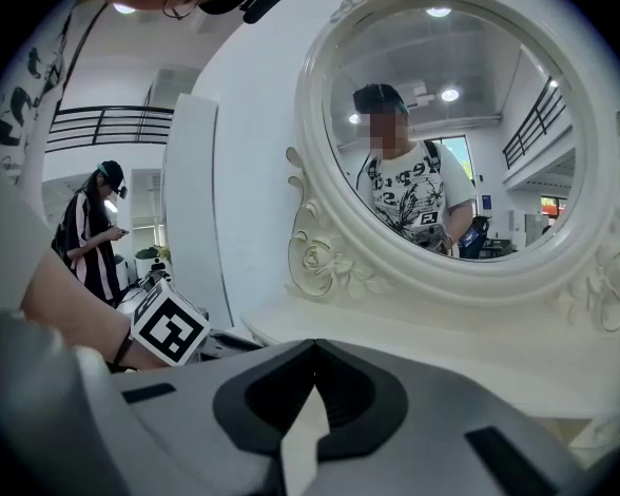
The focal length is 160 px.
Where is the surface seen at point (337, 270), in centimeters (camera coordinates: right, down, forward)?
(4.9, 4.0, 27.3)

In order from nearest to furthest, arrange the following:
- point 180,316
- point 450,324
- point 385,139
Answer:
point 180,316, point 450,324, point 385,139

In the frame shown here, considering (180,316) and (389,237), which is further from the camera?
(389,237)

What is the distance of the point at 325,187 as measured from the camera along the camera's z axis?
258 mm

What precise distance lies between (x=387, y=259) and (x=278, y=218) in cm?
32.5

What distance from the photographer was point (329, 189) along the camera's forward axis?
25.2 centimetres

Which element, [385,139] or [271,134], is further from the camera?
[271,134]

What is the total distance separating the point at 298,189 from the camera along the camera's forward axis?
12.25 inches

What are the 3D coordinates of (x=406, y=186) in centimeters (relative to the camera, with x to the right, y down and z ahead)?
(14.2, -9.3, 20.8)

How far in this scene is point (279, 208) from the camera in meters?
0.436

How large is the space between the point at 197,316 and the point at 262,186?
439 millimetres

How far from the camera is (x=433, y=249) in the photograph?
183 mm

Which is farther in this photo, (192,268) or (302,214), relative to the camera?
(192,268)

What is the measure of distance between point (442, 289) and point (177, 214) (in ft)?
3.312

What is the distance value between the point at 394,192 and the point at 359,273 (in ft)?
0.458

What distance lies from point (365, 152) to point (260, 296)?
560 mm

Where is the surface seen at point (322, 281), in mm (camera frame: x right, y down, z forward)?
(23, 63, 295)

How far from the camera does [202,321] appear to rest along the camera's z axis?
14.6cm

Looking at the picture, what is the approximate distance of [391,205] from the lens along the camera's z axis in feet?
0.726

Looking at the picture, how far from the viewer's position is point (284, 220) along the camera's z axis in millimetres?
431

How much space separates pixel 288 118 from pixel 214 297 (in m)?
0.919

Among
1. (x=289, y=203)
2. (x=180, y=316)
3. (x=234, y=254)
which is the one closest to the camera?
(x=180, y=316)

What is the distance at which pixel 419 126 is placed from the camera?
18.6 centimetres
